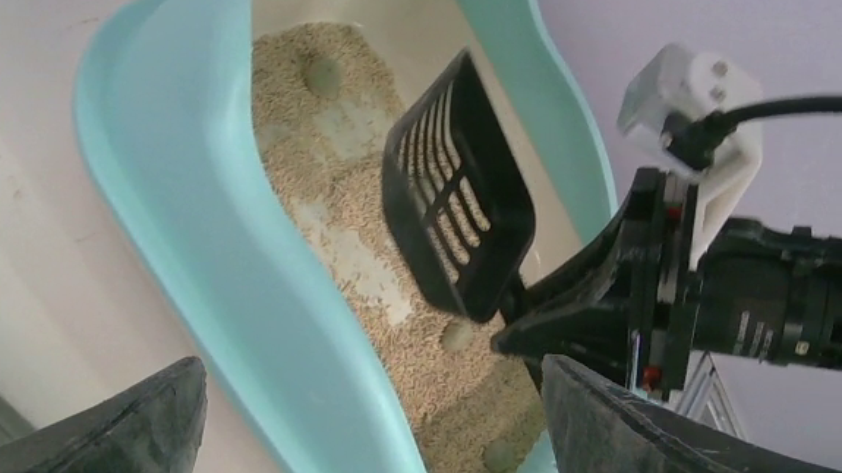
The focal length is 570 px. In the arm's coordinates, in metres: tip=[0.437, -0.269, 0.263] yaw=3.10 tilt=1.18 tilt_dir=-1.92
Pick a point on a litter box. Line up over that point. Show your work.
Litter box: pixel (169, 150)
Spot straight below the gripper: (134, 397)
Gap right in the picture ≈ -0.025 m (measured parallel to the ground, though from here the point appears right of the landing spot)
Gap up in the picture ≈ 0.101 m
Picture right, in the arm's axes = (cos(yaw), sin(yaw)) = (cos(3.10), sin(3.10)) = (-0.999, 0.042)
Picture up, in the arm's axes = (-sin(yaw), cos(yaw)) = (-0.042, -0.999)
Move = gap right × picture right + gap up × picture up = -0.025 × (-0.999, 0.042) + 0.101 × (-0.042, -0.999) = (0.021, -0.102) m
Goal = tip + move = (0.437, -0.269) + (0.021, -0.102) = (0.458, -0.371) m
Length of the move = √(0.021² + (-0.102)²) = 0.104 m
Lined up already (within 0.02 m)? 0.104 ≥ 0.02, so no
